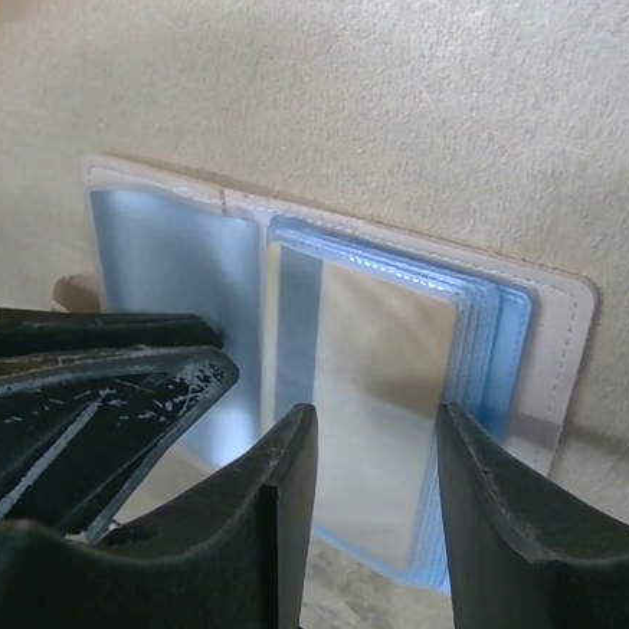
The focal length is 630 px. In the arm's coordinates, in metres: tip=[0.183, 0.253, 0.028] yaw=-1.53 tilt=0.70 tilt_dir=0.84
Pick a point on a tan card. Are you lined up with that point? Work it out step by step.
Tan card: at (380, 359)
Spot straight below the gripper: (418, 381)
Error right in the picture ~ -0.012 m
Error up in the picture ~ 0.003 m
Picture right, in the arm's axes = (cos(yaw), sin(yaw)) = (cos(-1.53), sin(-1.53)) = (0.041, -0.999)
Picture up, in the arm's axes = (-sin(yaw), cos(yaw)) = (0.999, 0.041)
Move = error right * picture right + error up * picture up = -0.012 * (0.041, -0.999) + 0.003 * (0.999, 0.041) = (0.003, 0.012) m
Target = tip + move = (0.183, 0.253) + (0.003, 0.012) = (0.186, 0.265) m
Distance to move = sqrt(0.003**2 + 0.012**2) = 0.012 m
Lined up (within 0.02 m)? 0.012 < 0.02, so yes
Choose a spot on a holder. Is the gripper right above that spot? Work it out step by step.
Holder: at (164, 256)
Spot straight below the gripper: (418, 381)
Error right in the picture ~ -0.089 m
Error up in the picture ~ 0.022 m
Picture right, in the arm's axes = (cos(yaw), sin(yaw)) = (cos(-1.53), sin(-1.53)) = (0.041, -0.999)
Picture up, in the arm's axes = (-sin(yaw), cos(yaw)) = (0.999, 0.041)
Move = error right * picture right + error up * picture up = -0.089 * (0.041, -0.999) + 0.022 * (0.999, 0.041) = (0.018, 0.090) m
Target = tip + move = (0.183, 0.253) + (0.018, 0.090) = (0.201, 0.343) m
Distance to move = sqrt(0.018**2 + 0.090**2) = 0.092 m
Lined up (within 0.02 m)? 0.092 >= 0.02, so no
